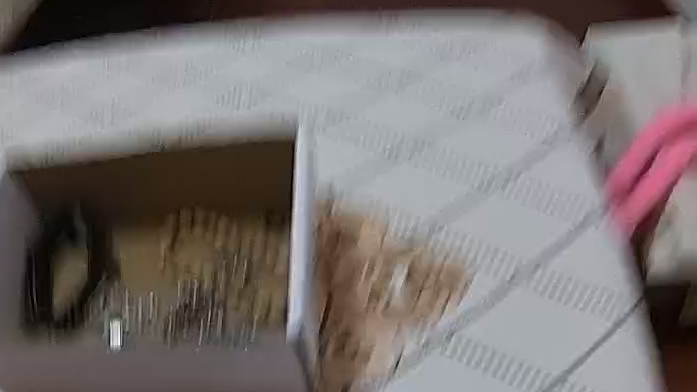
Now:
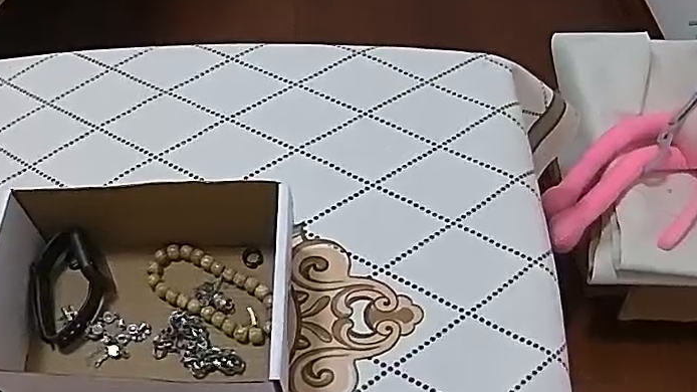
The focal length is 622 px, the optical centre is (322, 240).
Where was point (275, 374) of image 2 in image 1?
[297, 343]
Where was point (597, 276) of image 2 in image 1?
[654, 274]
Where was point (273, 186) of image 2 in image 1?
[290, 142]
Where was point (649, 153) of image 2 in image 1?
[695, 140]
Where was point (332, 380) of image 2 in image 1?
[368, 359]
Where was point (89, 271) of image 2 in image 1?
[91, 247]
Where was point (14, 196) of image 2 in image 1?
[10, 170]
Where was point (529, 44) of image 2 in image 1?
hidden
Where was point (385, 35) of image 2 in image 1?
hidden
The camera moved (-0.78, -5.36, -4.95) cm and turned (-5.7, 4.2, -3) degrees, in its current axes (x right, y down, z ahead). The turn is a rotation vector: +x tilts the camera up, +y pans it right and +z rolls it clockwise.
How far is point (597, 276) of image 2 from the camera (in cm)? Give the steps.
Same point in image 1: (654, 274)
Lens distortion: too large to triangulate
Depth ≈ 69.3 cm
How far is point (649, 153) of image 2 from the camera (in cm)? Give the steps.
Same point in image 1: (695, 140)
Lens distortion: too large to triangulate
Depth ≈ 73.5 cm
